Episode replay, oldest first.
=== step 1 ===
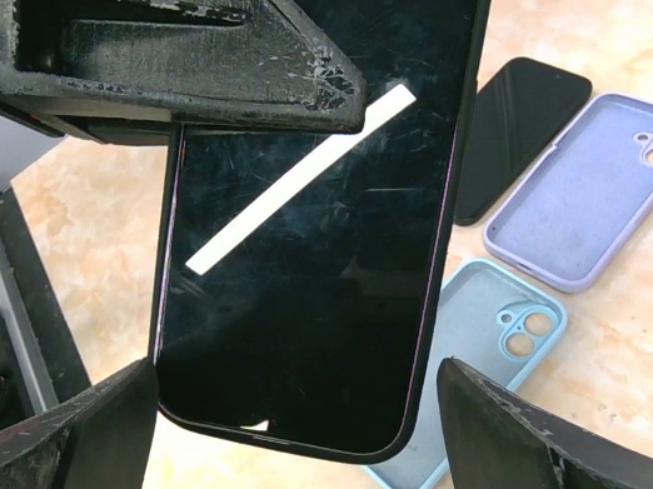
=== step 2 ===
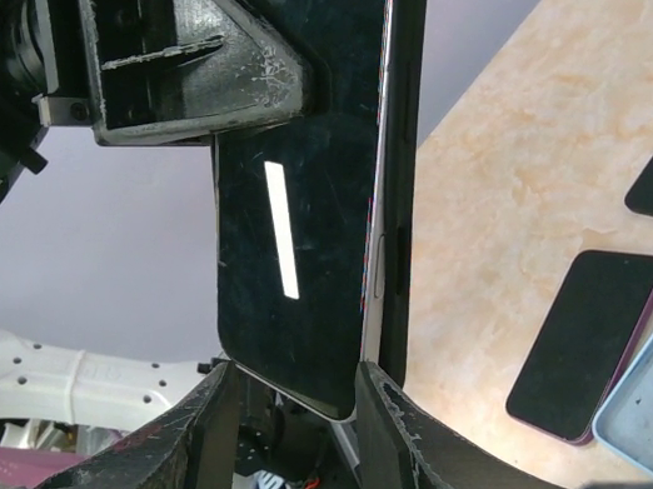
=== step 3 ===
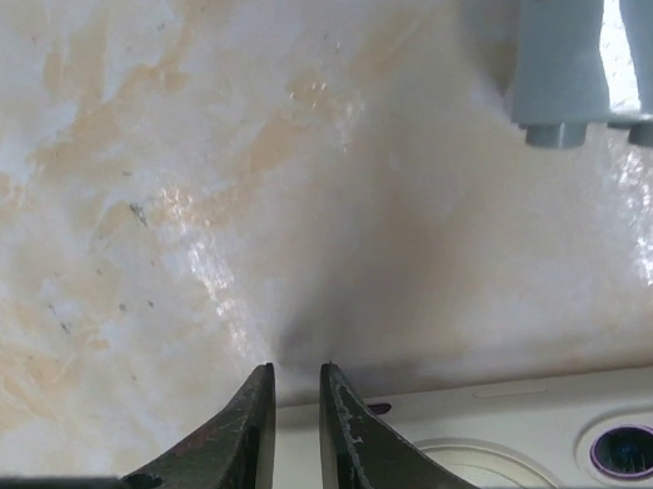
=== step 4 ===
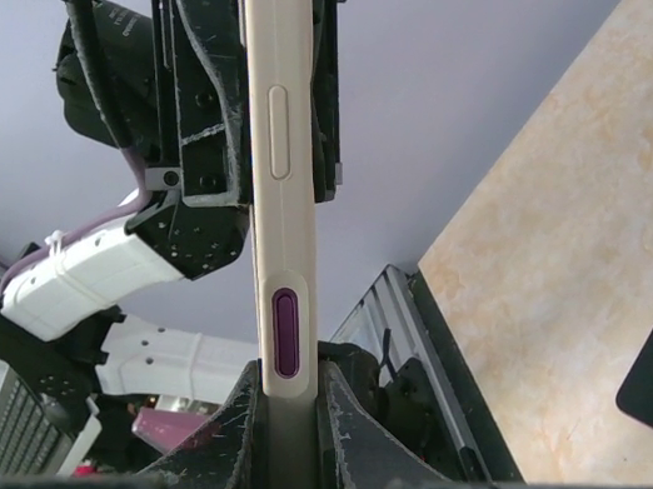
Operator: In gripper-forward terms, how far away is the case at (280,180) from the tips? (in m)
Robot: Roughly 0.006 m
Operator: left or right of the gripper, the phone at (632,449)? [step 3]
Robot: Right
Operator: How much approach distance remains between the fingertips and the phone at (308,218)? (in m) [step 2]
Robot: Roughly 0.035 m
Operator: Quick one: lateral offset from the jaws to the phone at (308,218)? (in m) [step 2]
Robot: 0.003 m to the right
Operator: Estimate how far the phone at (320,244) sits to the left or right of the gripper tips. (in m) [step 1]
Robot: 0.006 m to the right
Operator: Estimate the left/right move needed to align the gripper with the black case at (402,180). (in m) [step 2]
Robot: 0.027 m to the right
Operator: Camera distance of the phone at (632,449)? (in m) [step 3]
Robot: Roughly 0.124 m
